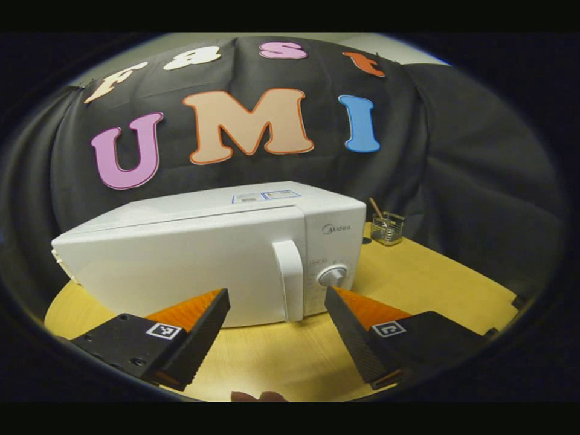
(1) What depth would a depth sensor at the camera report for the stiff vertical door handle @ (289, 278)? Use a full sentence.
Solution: The distance from the camera to the stiff vertical door handle @ (289, 278) is 17.4cm.
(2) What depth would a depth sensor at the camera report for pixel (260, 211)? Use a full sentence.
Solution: The distance from the camera to pixel (260, 211) is 19.3cm.
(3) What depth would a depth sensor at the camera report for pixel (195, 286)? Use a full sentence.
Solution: The distance from the camera to pixel (195, 286) is 18.6cm.
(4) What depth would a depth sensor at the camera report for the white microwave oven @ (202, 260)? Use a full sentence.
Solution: The distance from the camera to the white microwave oven @ (202, 260) is 17.7cm.
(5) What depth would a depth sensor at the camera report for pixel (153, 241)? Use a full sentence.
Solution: The distance from the camera to pixel (153, 241) is 15.5cm.
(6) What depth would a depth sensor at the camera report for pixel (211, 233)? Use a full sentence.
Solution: The distance from the camera to pixel (211, 233) is 17.0cm.
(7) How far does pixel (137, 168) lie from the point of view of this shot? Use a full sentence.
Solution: Pixel (137, 168) is at a depth of 42.3cm.
